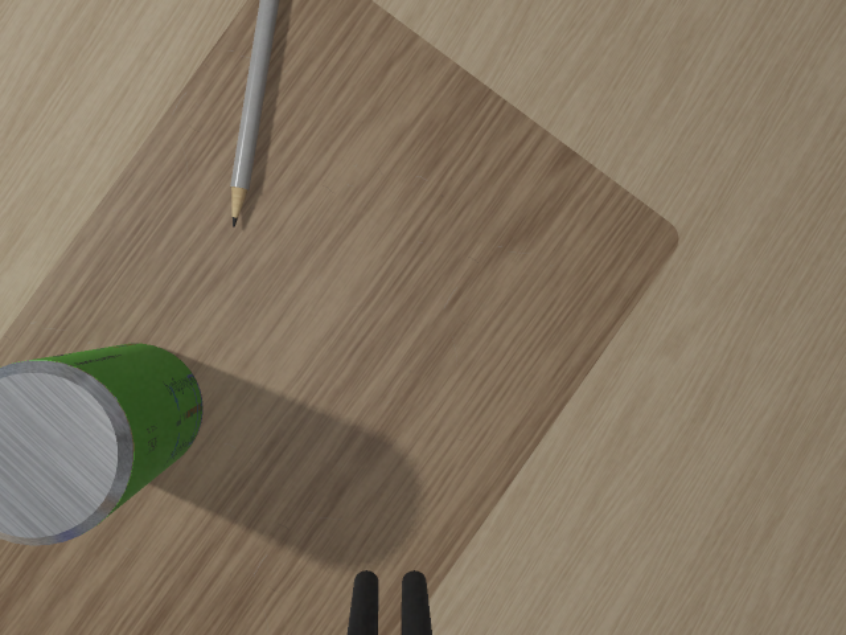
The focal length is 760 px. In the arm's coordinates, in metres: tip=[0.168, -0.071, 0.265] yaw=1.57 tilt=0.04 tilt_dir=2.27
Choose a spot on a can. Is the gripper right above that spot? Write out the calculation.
Can: pixel (89, 435)
Where the gripper would land: (377, 429)
Offset right in the image ≈ -0.102 m
Offset up in the image ≈ 0.018 m
Image right, in the arm's axes = (cos(yaw), sin(yaw)) = (cos(1.57), sin(1.57)) = (0.001, 1.000)
Image up, in the arm's axes = (-sin(yaw), cos(yaw)) = (-1.000, 0.001)
Move = offset right × image right + offset up × image up = -0.102 × (0.001, 1.000) + 0.018 × (-1.000, 0.001) = (-0.018, -0.102) m
Goal = tip + move = (0.168, -0.071) + (-0.018, -0.102) = (0.150, -0.173) m
Distance to move = √((-0.018)² + (-0.102)²) = 0.104 m
Lined up (within 0.02 m)? 0.104 ≥ 0.02, so no
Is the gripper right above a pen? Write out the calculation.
Pen: pixel (253, 103)
Where the gripper would land: (377, 429)
Offset right in the image ≈ -0.064 m
Offset up in the image ≈ 0.164 m
Image right, in the arm's axes = (cos(yaw), sin(yaw)) = (cos(1.57), sin(1.57)) = (0.001, 1.000)
Image up, in the arm's axes = (-sin(yaw), cos(yaw)) = (-1.000, 0.001)
Move = offset right × image right + offset up × image up = -0.064 × (0.001, 1.000) + 0.164 × (-1.000, 0.001) = (-0.164, -0.064) m
Goal = tip + move = (0.168, -0.071) + (-0.164, -0.064) = (0.004, -0.135) m
Distance to move = √((-0.164)² + (-0.064)²) = 0.176 m
Lined up (within 0.02 m)? 0.176 ≥ 0.02, so no
